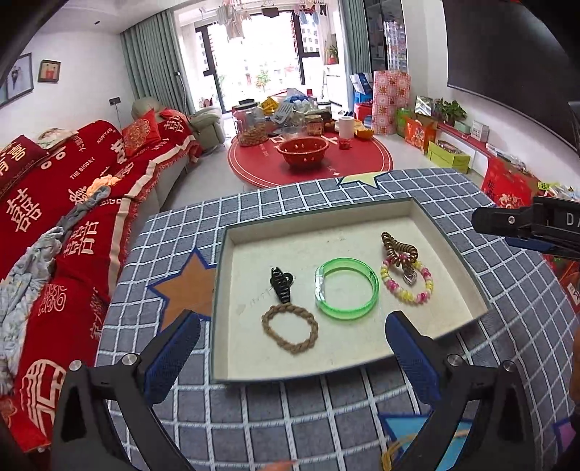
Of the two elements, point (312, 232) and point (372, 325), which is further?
point (312, 232)

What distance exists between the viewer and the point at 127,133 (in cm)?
144.5

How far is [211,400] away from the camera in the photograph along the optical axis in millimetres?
176

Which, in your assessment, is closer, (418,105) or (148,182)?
(148,182)

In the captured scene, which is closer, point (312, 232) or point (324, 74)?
point (312, 232)

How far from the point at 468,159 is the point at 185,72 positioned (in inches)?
136.40

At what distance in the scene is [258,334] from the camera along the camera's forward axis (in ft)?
0.73

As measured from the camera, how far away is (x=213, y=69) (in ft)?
10.12

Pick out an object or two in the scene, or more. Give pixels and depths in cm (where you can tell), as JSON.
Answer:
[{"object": "shallow cream tray", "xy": [451, 250], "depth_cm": 23.5}, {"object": "brown spiral hair tie", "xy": [399, 250]}, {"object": "green bangle", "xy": [320, 286]}, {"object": "round red mat", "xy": [356, 162], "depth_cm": 74.2}, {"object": "red-covered sofa", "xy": [73, 203]}, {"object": "braided rope bracelet", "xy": [290, 350]}]

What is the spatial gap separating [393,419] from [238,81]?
4820 mm

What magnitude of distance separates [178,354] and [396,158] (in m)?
2.07

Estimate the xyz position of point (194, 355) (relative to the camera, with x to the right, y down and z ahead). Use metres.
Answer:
(-0.110, 0.120, 0.212)

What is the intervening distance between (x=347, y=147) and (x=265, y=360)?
0.86 meters

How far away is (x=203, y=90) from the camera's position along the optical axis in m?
3.29

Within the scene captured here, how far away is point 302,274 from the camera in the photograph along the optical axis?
10.75 inches

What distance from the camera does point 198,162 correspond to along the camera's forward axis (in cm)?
218.0

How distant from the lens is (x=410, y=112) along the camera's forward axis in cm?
186.2

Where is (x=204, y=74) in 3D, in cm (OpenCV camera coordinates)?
(-171.2, -336.5, 310.6)
